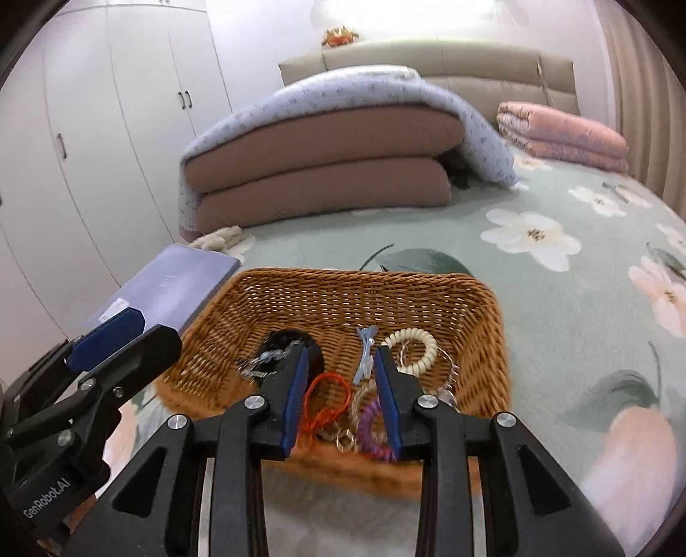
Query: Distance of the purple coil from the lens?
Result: Roughly 170 mm.
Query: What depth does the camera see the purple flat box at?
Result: Roughly 379 mm.
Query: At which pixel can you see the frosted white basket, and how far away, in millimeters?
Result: Not in the image.
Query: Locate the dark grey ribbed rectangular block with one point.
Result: Can't see any dark grey ribbed rectangular block.
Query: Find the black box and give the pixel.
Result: Not visible.
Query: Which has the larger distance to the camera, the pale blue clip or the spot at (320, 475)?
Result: The pale blue clip.
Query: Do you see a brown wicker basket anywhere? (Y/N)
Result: Y.
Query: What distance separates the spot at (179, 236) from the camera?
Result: Roughly 1185 mm.
